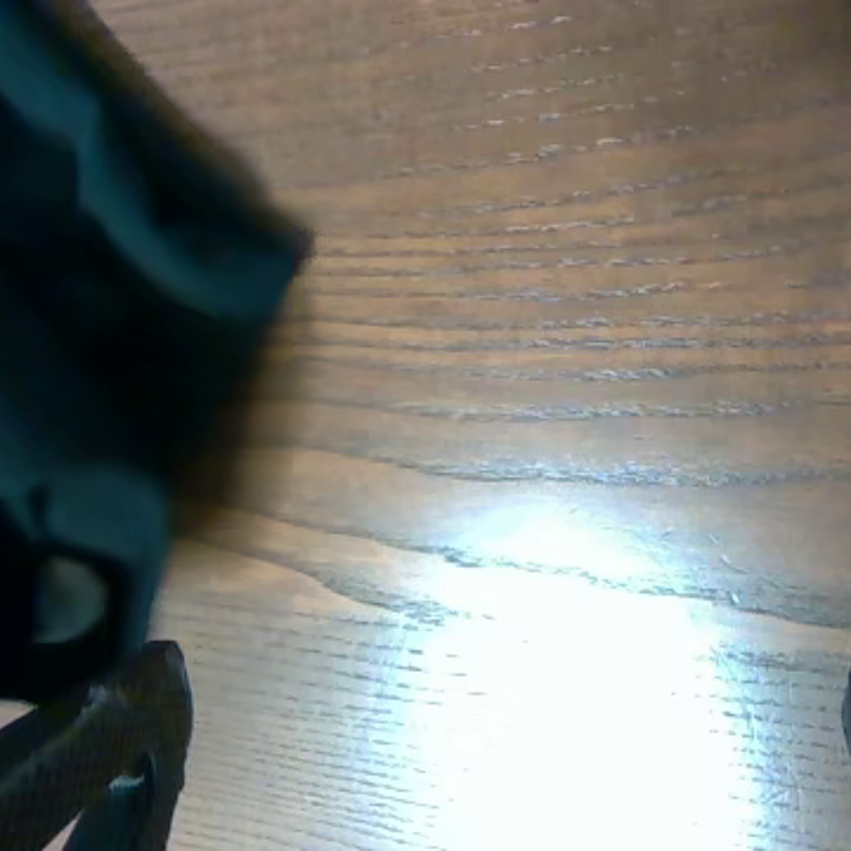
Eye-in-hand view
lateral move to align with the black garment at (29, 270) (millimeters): left 156
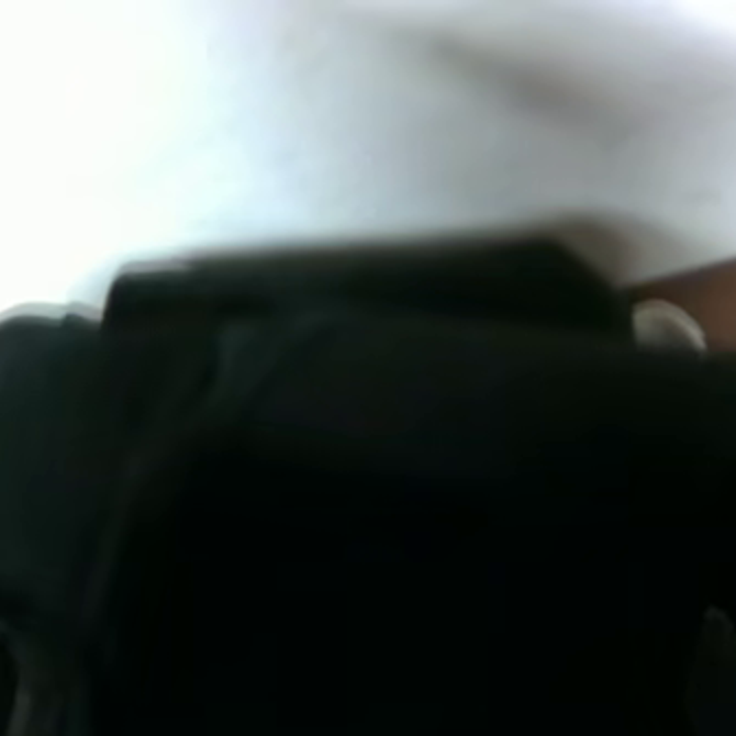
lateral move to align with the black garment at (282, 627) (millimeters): left 13
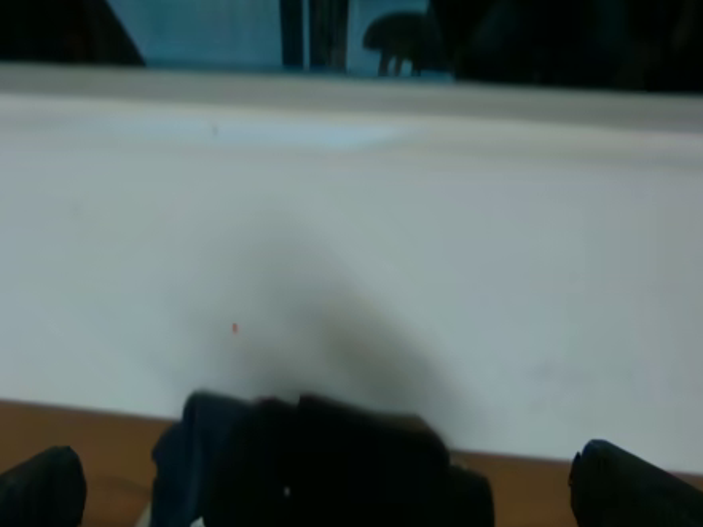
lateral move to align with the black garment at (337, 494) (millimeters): right 6
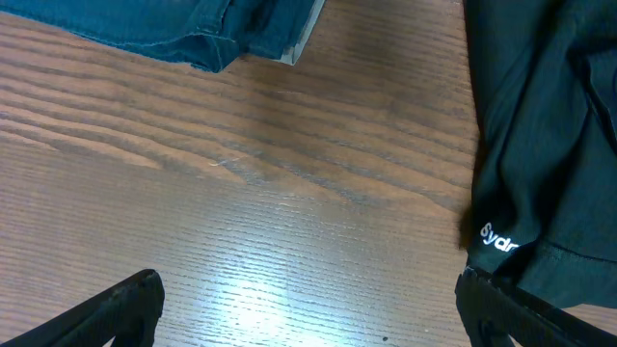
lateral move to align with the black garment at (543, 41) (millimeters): right 157
